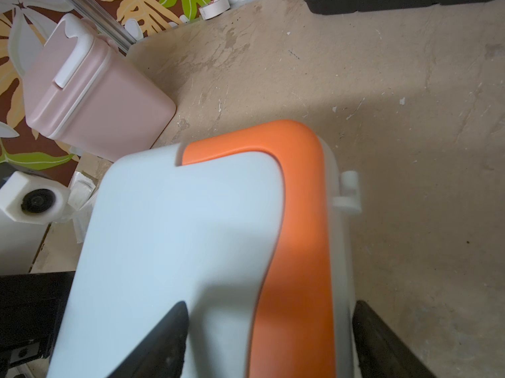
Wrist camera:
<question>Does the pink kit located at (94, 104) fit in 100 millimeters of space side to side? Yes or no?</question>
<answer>No.</answer>
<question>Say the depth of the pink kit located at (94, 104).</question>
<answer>Roughly 334 millimeters.</answer>
